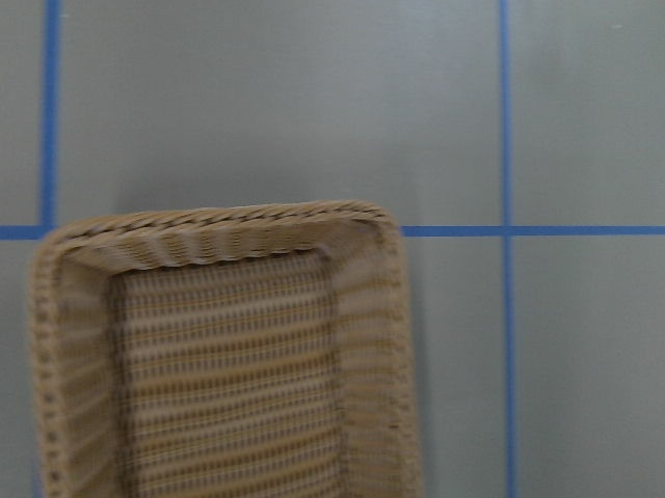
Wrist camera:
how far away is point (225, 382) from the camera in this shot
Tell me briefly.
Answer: 36.6 cm or so.
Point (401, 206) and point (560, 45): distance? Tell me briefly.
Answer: About 26.6 cm apart.
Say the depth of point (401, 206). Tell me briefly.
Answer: Point (401, 206) sits about 44.3 cm away.
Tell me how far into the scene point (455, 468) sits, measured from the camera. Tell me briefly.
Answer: Maybe 45.0 cm.
